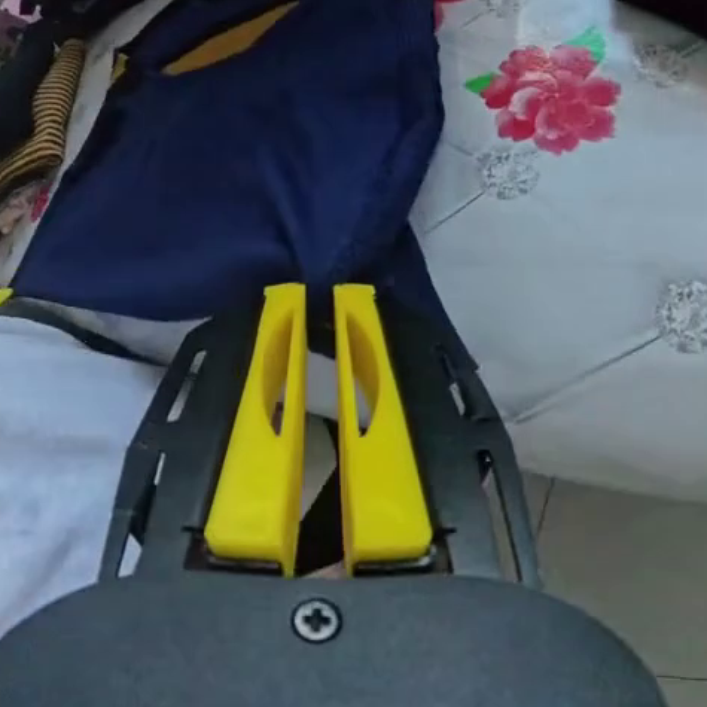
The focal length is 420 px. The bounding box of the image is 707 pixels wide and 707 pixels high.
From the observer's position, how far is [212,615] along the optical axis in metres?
0.05

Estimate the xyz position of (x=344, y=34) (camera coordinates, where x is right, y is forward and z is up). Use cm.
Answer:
(-0.1, 26.4, 24.5)

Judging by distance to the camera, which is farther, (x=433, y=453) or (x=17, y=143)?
(x=17, y=143)

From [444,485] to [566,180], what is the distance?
196mm

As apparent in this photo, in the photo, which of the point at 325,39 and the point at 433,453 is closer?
the point at 433,453

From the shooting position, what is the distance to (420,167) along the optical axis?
0.745 ft

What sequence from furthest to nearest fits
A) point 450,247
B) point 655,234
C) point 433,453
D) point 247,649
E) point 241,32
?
point 241,32, point 450,247, point 655,234, point 433,453, point 247,649

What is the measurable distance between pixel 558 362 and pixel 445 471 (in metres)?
0.15

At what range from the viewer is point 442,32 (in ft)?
0.77

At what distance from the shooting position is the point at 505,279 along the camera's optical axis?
8.32 inches

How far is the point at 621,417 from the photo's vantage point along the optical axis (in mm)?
185

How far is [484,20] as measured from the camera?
0.723ft

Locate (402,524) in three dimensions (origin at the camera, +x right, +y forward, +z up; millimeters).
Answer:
(8, 66, -28)

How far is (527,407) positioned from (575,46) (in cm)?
21.6

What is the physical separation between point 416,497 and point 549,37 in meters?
0.28

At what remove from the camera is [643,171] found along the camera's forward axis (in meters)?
0.18

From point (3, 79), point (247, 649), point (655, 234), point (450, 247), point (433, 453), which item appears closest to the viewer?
point (247, 649)

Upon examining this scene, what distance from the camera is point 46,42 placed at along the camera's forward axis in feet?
1.70

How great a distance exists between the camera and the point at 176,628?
0.05 meters

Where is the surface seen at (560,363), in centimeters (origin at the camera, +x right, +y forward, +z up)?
(10.4, 19.8, -0.7)

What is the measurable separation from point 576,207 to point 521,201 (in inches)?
1.19

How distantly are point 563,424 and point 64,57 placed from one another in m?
0.93

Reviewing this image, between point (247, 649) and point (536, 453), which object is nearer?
point (247, 649)
